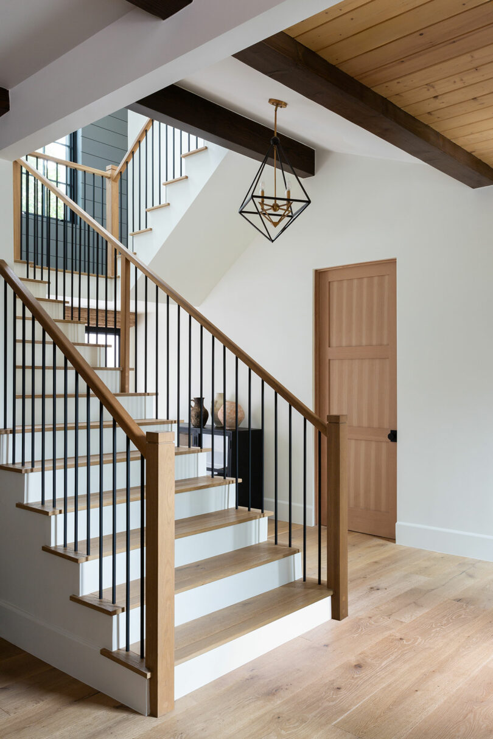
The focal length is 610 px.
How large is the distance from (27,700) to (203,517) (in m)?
1.24

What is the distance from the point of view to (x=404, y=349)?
464cm

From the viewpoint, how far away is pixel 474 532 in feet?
14.0

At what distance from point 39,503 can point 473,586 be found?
258 centimetres

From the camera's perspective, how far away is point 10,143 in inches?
127

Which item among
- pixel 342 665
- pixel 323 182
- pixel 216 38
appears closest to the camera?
pixel 216 38

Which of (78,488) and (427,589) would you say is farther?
(427,589)

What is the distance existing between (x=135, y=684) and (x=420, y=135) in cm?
298

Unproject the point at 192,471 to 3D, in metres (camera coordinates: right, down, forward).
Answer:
(-0.34, 0.63, 3.75)

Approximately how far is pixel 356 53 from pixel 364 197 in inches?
92.4

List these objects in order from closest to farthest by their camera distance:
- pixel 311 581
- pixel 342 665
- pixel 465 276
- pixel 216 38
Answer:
pixel 216 38, pixel 342 665, pixel 311 581, pixel 465 276

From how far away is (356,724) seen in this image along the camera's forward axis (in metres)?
2.25

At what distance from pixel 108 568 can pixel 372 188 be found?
3.54m

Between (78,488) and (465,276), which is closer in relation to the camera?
(78,488)

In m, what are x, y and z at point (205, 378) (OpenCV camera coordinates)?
(-0.41, 0.09, 6.11)

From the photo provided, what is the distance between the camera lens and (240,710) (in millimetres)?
2346

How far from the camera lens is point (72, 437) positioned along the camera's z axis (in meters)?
3.41

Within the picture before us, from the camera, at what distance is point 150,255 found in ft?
17.4

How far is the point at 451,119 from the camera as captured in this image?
3.22 metres

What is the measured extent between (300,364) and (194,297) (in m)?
1.41

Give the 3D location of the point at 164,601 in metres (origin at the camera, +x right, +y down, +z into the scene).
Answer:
(-0.31, 0.88, 2.30)

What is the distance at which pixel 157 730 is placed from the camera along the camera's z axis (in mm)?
2215

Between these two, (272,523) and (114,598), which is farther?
(272,523)
